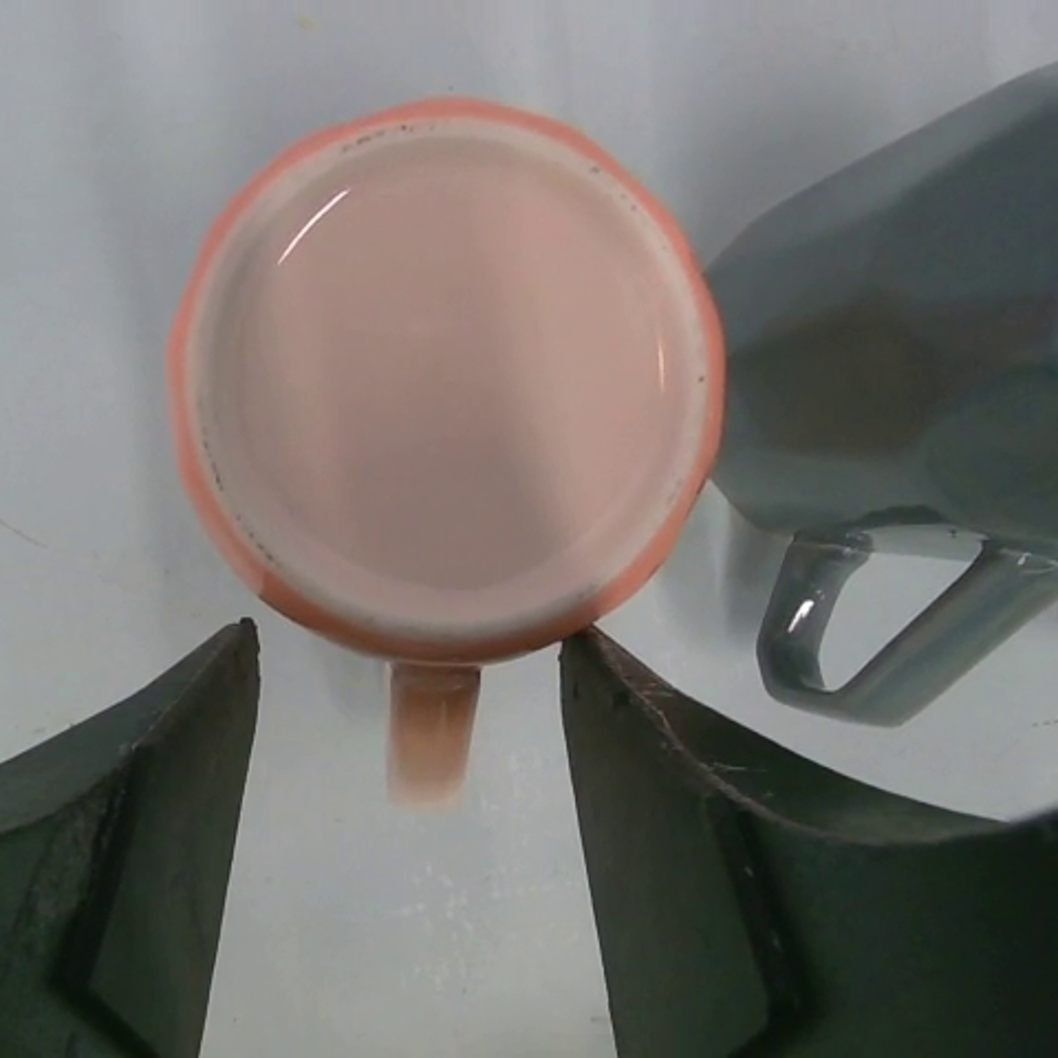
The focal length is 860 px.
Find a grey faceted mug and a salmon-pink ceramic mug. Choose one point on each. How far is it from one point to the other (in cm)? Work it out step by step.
Grey faceted mug: pixel (940, 375), depth ≈ 11.9 cm
Salmon-pink ceramic mug: pixel (444, 375), depth ≈ 11.6 cm
Difference in the image plane ≈ 6.9 cm
Depth difference = 11.9 - 11.6 = 0.3 cm
Straight-line distance = sqrt(difference in the image plane^2 + depth difference^2) = sqrt(6.9^2 + 0.3^2) = 6.9 cm
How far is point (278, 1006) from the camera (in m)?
0.22
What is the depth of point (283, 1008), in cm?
21.6
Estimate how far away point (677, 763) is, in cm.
8.6
